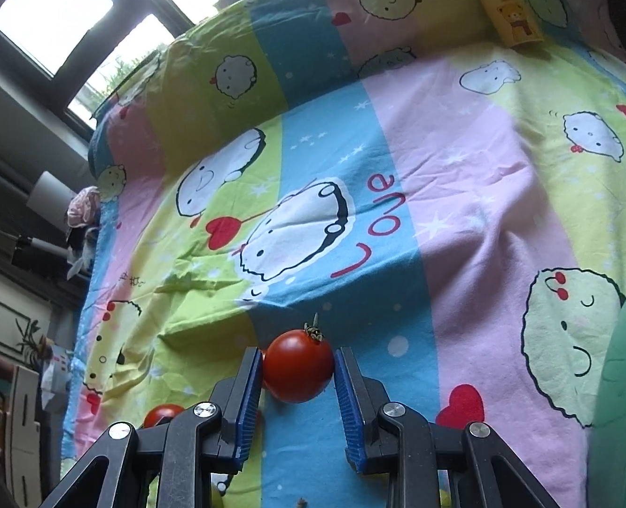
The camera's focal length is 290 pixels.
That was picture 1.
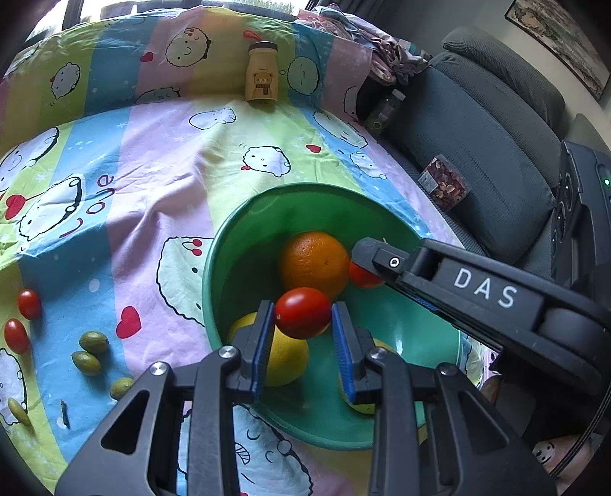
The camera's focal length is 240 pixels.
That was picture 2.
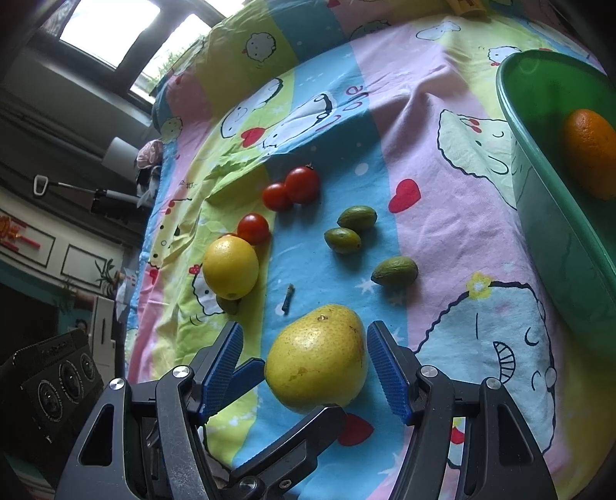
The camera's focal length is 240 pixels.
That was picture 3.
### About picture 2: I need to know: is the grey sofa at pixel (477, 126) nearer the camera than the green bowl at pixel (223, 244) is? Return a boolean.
false

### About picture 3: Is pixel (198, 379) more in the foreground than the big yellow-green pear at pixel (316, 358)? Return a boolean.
true

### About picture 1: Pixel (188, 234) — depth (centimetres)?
The camera is 33.7 cm from pixel (188, 234).

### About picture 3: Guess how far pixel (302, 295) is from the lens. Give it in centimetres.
Somewhere near 18.3 cm.

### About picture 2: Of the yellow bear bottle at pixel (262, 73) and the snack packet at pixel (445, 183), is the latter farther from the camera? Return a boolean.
true

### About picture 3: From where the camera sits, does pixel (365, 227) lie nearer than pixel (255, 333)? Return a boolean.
true

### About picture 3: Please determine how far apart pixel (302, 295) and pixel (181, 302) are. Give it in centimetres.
My estimate is 13.8 cm.

